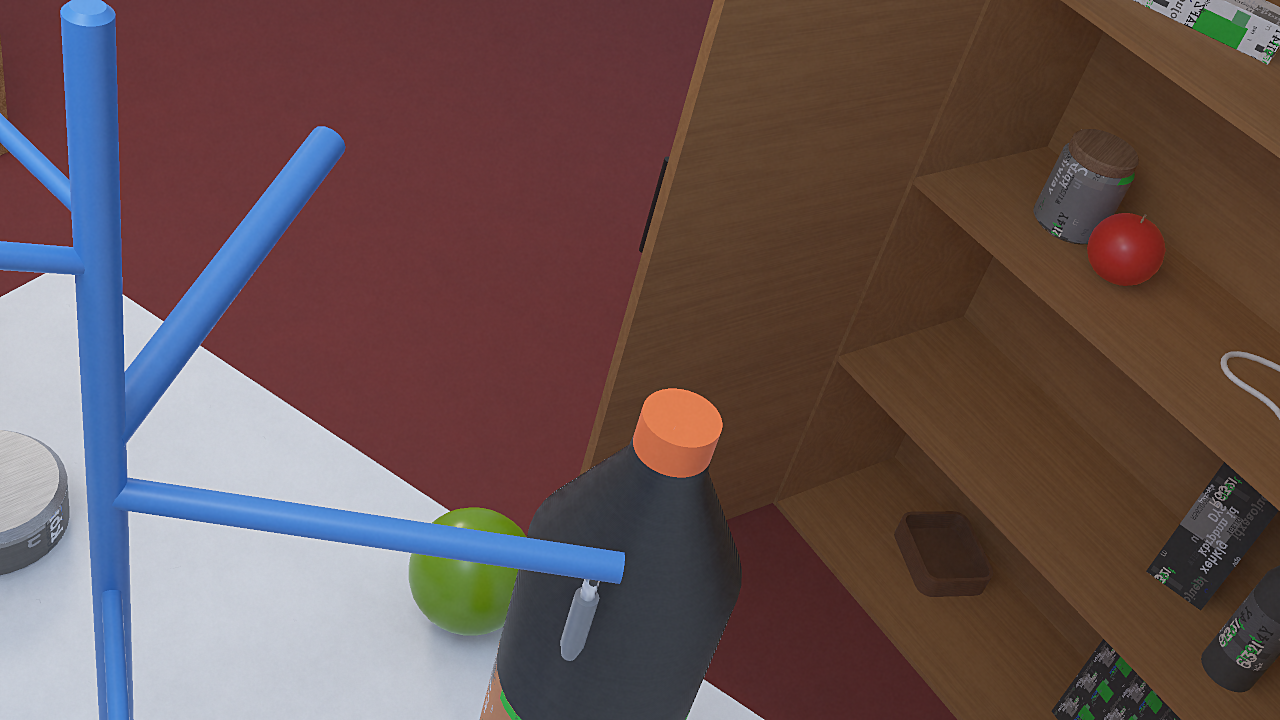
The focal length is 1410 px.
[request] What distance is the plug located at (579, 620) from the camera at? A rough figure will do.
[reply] Approx. 0.5 metres
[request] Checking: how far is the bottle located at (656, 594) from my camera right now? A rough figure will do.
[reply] Approx. 0.5 metres
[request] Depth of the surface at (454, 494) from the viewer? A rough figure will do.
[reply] Approx. 1.9 metres
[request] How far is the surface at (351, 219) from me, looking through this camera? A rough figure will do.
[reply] Approx. 2.2 metres
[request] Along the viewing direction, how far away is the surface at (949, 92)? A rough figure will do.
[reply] Approx. 1.5 metres
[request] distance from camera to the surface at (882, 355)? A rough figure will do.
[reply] Approx. 1.8 metres
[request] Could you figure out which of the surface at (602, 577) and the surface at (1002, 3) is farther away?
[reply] The surface at (1002, 3)
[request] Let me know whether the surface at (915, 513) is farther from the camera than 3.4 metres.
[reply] Nope
